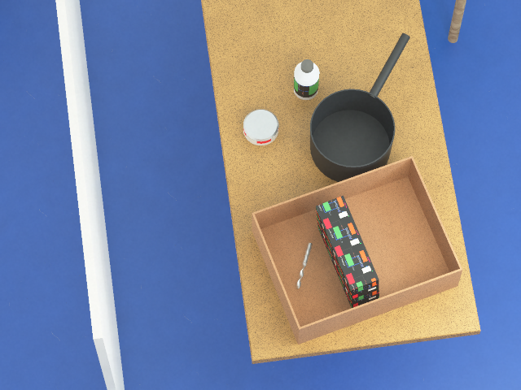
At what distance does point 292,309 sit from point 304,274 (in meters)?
0.173

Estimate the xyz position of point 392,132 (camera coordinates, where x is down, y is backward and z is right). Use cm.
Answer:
(-14.9, -455.9, 31.2)

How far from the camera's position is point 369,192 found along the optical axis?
15.068 feet

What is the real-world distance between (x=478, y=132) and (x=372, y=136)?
0.771 m

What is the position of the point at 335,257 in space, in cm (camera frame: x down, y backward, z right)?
(14.4, -440.2, 17.1)

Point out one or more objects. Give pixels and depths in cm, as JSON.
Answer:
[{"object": "box", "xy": [348, 252], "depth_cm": 436.9}]

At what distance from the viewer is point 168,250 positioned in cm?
521.2

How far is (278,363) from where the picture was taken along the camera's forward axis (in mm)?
5100

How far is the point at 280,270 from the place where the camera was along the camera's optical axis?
14.837 ft

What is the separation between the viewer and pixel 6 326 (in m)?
5.135

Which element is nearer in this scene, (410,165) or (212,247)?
(410,165)

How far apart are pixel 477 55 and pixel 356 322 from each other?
4.040ft

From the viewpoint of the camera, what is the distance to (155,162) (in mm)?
5304

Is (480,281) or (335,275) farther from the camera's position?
(480,281)

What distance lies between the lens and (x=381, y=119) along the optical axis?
4.635 metres

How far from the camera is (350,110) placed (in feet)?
15.314

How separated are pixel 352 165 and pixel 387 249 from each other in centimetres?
22.7

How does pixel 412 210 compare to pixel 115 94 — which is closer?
pixel 412 210
